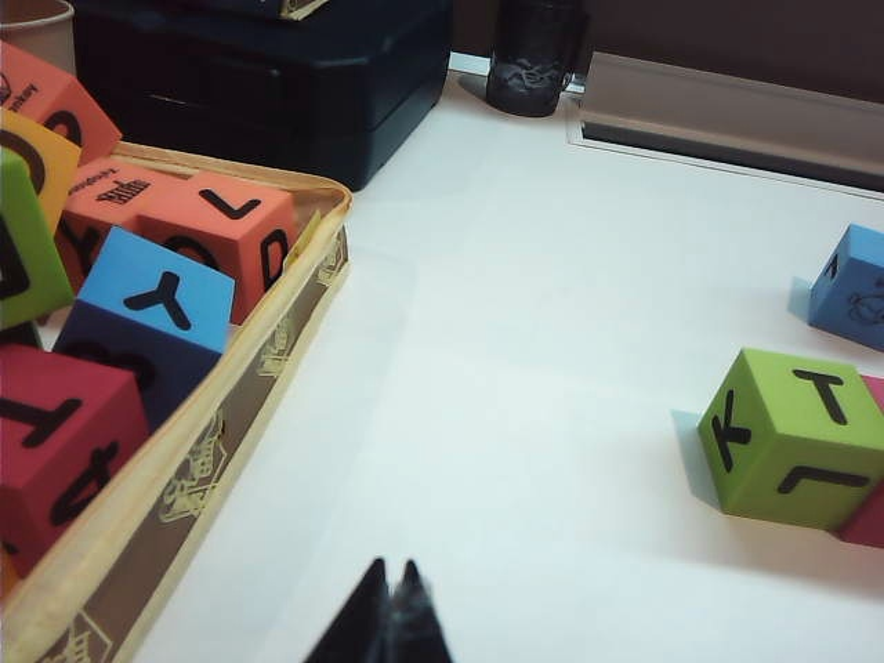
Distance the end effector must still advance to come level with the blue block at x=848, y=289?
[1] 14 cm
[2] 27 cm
2
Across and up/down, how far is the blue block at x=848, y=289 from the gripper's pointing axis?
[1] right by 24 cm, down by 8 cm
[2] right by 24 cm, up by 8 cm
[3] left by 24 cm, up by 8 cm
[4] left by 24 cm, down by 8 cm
1
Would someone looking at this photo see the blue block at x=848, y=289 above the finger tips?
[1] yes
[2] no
1
